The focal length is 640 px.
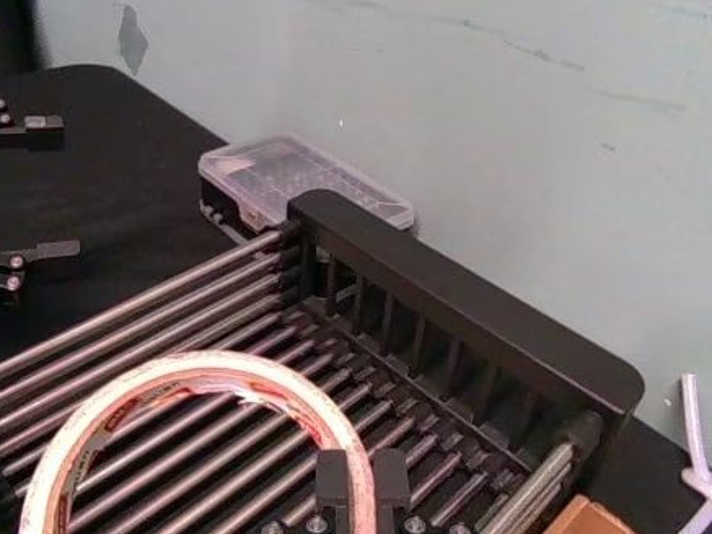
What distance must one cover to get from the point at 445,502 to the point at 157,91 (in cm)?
56.3

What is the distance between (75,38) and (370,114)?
551 mm

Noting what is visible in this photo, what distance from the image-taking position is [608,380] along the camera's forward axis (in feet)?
0.92

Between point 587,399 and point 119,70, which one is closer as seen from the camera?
point 587,399

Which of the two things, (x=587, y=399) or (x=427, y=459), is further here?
(x=427, y=459)

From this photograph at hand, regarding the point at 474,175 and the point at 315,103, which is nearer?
the point at 474,175

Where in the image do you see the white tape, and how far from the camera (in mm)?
(74, 443), 175 mm

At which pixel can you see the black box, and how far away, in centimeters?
[465,313], 30.9 centimeters

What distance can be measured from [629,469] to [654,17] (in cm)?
23.1

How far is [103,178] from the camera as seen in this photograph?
553mm

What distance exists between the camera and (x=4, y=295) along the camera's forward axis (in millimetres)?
268

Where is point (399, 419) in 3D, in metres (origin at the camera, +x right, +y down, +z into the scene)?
(0.024, 0.084, 0.353)

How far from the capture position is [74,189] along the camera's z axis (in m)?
0.54

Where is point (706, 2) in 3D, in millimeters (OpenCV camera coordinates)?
(151, -114, 280)

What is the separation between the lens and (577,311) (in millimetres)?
395

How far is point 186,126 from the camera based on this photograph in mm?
644

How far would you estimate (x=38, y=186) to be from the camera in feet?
1.76

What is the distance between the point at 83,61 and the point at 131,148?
1.031 ft

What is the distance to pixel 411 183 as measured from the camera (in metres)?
0.46
